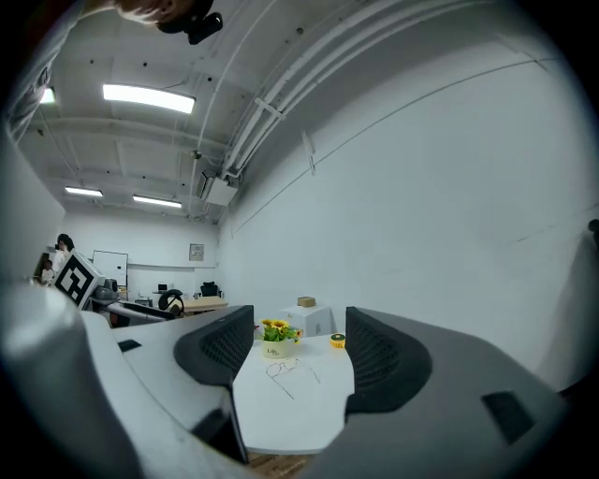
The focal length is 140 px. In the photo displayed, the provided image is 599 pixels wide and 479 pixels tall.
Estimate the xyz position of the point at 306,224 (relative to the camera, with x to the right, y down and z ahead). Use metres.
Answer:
(0.089, -0.136, 1.398)

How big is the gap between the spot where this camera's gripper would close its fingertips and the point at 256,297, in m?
2.231

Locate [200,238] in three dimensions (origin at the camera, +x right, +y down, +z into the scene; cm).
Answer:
(-336.2, 1.4, 437.3)

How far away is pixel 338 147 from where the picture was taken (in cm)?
116.5

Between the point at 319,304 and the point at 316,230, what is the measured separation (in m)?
0.653

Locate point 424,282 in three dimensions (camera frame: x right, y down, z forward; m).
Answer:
(0.707, 0.248, 0.614)

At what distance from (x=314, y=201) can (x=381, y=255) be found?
78.1cm

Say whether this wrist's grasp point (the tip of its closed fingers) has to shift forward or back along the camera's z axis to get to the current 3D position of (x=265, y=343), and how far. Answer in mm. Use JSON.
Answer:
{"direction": "forward", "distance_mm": 432}

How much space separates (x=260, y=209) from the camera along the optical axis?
7.269 ft

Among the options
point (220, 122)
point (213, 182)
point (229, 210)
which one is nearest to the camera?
point (220, 122)

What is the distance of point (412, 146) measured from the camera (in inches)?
27.00

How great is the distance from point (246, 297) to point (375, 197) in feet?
8.196

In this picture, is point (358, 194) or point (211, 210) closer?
point (358, 194)

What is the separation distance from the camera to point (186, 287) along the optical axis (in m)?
3.738

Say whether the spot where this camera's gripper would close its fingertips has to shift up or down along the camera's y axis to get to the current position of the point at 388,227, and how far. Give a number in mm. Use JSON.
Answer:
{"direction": "up", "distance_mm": 116}

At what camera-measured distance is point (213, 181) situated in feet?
8.025

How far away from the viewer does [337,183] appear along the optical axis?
115.2 cm

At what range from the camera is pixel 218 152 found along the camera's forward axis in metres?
2.415

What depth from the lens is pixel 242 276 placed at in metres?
2.549

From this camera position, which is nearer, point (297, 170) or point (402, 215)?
point (402, 215)

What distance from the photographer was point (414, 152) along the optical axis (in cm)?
68.1

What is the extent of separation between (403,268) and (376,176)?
0.650m

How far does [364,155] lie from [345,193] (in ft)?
1.111

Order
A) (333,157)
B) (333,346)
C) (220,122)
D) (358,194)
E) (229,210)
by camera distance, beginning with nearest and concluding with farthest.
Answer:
1. (333,346)
2. (358,194)
3. (333,157)
4. (220,122)
5. (229,210)

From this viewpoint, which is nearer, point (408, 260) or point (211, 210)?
point (408, 260)

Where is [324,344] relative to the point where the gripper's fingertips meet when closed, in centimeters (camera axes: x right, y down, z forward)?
(13.9, 47.7, 49.0)

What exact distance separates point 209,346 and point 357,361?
0.286 ft
